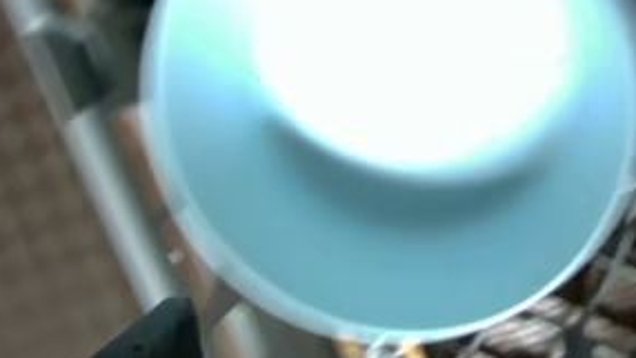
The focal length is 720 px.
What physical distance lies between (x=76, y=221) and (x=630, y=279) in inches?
9.85

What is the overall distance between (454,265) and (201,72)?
3.39 inches

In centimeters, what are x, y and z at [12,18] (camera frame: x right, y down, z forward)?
(-13.8, -7.4, 34.9)

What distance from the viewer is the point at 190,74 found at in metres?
0.20

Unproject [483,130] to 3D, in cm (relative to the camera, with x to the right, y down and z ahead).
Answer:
(4.6, -1.3, 19.6)

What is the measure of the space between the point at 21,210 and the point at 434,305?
24.3cm

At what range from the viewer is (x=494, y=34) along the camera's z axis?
0.19 meters

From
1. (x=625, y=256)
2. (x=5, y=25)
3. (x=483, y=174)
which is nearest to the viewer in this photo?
(x=483, y=174)

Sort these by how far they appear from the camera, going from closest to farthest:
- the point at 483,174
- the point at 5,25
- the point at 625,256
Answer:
the point at 483,174
the point at 625,256
the point at 5,25

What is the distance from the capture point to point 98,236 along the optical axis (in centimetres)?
36.0

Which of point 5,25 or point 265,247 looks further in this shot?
point 5,25

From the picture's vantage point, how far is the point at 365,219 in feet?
0.68

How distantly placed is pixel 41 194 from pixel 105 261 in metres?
0.04

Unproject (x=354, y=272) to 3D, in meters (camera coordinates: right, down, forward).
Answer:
(0.011, 0.025, 0.202)

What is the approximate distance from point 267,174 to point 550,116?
0.08 m

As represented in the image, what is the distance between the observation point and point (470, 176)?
0.656 feet

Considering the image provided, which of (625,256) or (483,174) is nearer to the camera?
(483,174)

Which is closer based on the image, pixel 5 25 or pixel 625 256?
pixel 625 256

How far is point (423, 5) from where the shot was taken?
19.0 centimetres

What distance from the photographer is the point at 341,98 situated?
207 mm

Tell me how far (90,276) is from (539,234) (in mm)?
243

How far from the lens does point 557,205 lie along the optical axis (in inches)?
7.24

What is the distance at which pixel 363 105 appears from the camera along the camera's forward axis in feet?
0.68
